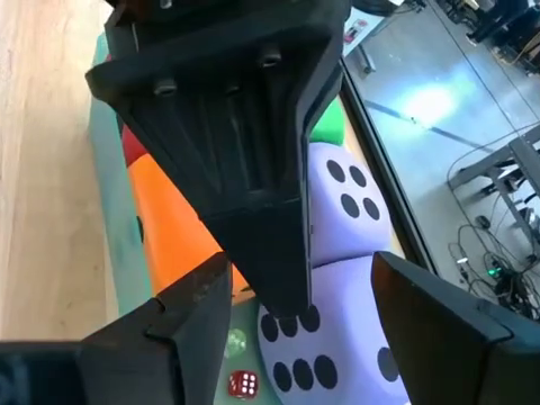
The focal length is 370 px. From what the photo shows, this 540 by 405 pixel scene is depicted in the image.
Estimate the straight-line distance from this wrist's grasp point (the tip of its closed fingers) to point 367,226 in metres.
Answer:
0.136

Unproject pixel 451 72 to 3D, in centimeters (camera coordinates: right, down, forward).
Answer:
(173.6, -124.2, 354.7)

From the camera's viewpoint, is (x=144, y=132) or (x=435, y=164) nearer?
(x=144, y=132)

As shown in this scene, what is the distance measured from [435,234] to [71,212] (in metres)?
1.953

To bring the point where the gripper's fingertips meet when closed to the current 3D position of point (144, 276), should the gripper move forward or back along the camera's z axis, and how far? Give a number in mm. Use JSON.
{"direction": "forward", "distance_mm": 62}

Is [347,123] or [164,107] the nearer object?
[164,107]

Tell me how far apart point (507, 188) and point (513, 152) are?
0.943 ft

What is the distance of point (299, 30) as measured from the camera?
8.6 cm

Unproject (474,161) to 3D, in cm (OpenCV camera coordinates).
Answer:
(149.5, -30.0, 271.4)

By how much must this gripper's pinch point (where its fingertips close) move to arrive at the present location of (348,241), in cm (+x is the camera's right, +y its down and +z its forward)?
(3.7, 0.4, 11.3)

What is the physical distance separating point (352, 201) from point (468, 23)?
4.664m

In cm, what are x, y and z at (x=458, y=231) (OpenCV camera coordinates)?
(104.8, 16.0, 206.0)

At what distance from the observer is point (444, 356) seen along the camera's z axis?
0.233 ft

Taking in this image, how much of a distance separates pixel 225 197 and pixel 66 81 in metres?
0.232

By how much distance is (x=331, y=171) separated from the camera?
239 millimetres

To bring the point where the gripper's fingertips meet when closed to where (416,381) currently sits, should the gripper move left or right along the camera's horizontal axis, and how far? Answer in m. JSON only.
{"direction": "right", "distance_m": 0.023}

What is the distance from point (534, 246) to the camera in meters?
2.244

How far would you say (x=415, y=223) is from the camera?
405 mm

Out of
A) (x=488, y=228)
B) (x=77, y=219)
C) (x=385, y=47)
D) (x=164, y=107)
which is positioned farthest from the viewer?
(x=385, y=47)

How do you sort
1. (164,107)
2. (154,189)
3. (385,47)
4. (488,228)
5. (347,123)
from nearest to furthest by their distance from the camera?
(164,107)
(154,189)
(347,123)
(488,228)
(385,47)

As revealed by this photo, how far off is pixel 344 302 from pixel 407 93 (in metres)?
2.805

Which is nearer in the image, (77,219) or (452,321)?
(452,321)

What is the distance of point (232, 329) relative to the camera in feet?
0.781

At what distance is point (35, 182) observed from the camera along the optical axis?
219 mm

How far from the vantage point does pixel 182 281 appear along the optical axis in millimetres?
84

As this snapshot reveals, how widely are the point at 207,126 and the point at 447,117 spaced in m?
3.178

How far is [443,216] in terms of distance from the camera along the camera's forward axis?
2053 mm
